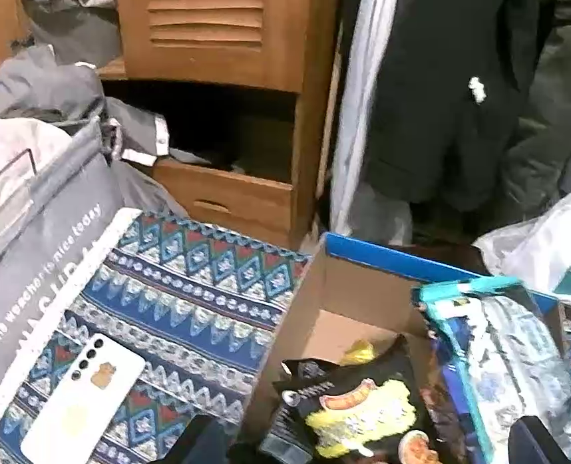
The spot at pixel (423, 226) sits 88.7 cm from the camera.
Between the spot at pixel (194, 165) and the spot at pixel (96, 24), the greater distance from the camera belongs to the spot at pixel (194, 165).
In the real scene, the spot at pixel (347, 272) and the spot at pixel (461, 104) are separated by 33.7 cm, point to point.
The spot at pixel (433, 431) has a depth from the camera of 21.3 cm.
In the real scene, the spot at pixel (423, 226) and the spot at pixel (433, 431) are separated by 72.3 cm, point to point.
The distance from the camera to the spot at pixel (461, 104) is 53.9 cm.
